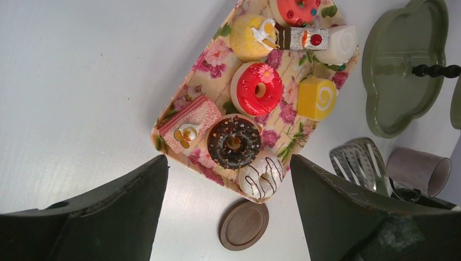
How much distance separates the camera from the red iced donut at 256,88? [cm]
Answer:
30.1
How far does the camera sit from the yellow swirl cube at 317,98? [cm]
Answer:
32.4
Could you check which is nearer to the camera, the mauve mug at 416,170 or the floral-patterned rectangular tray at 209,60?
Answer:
floral-patterned rectangular tray
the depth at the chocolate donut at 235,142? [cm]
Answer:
28.8
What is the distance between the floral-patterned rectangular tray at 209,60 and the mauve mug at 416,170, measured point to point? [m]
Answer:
0.483
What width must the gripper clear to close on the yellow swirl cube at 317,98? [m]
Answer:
0.057
